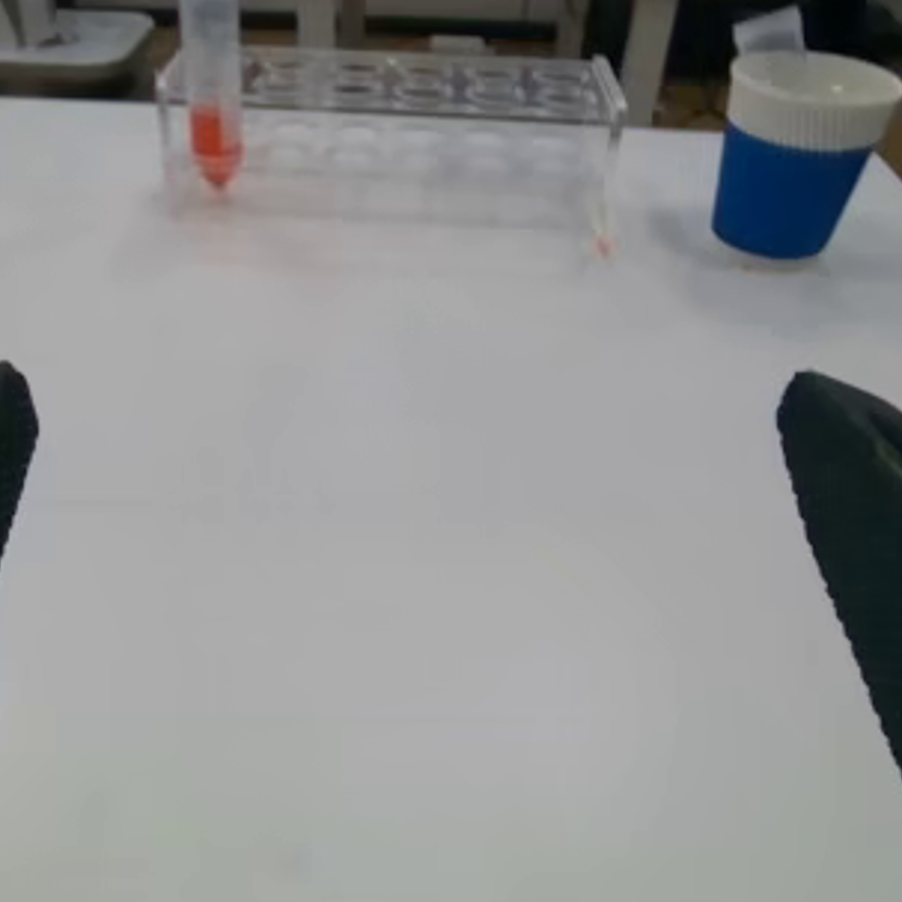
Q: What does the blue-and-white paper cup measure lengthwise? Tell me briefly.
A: Estimated 10.5 cm.
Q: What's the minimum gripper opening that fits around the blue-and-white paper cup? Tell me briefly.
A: 6.3 cm, roughly.
